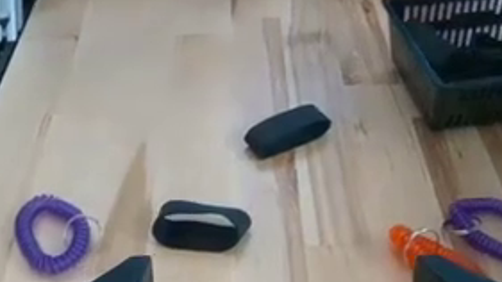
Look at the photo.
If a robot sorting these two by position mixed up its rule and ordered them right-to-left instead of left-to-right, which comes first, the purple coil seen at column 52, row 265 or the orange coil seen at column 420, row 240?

the orange coil

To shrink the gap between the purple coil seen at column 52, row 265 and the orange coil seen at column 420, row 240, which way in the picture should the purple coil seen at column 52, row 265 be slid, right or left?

right

